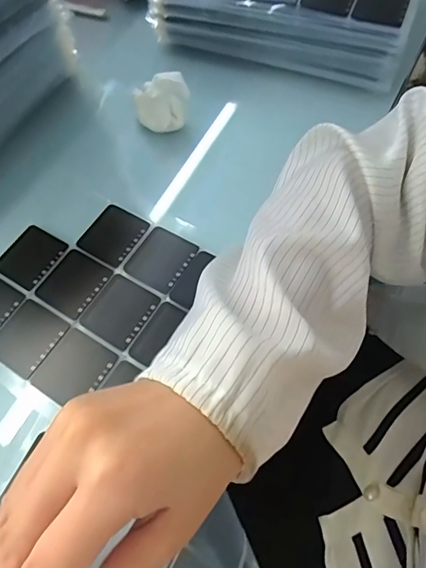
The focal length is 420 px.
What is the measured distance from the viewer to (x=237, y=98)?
535 mm

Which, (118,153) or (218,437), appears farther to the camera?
(118,153)

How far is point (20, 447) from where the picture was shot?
0.306 metres

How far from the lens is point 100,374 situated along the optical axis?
1.082ft

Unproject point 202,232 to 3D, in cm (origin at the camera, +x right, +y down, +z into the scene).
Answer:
(-1.6, -8.0, 65.4)

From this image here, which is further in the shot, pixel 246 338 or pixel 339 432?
pixel 339 432

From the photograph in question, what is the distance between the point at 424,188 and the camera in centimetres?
25.8

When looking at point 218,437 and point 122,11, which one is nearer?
point 218,437

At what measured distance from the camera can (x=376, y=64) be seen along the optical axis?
16.45 inches

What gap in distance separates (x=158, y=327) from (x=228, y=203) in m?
0.329

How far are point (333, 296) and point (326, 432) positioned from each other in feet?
0.683

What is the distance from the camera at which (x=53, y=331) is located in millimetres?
352

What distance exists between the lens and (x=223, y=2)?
17.21 inches

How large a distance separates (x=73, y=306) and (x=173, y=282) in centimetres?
8.9

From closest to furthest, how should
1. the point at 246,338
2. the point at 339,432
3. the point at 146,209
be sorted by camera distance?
the point at 246,338, the point at 339,432, the point at 146,209

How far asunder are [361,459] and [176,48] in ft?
1.612

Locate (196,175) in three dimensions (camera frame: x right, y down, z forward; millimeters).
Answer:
(-25, -161, 618)

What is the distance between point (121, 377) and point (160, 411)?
166 mm

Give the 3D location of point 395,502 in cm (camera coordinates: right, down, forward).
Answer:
(14.4, 17.2, 32.8)

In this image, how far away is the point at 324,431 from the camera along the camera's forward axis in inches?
15.85

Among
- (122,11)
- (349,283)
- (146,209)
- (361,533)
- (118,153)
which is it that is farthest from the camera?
(146,209)

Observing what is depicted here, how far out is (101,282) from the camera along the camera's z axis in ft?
1.206

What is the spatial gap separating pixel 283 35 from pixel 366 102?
114mm
